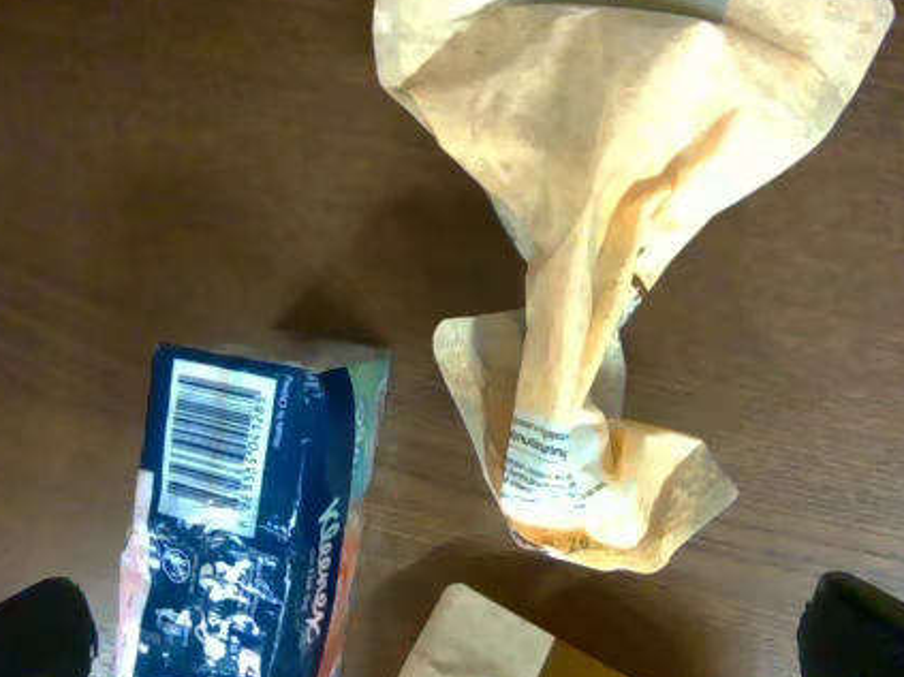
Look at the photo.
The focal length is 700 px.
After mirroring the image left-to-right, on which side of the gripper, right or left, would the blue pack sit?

Right.

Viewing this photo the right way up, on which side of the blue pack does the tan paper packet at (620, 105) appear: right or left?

Right.

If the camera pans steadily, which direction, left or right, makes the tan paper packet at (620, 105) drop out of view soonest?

Left.

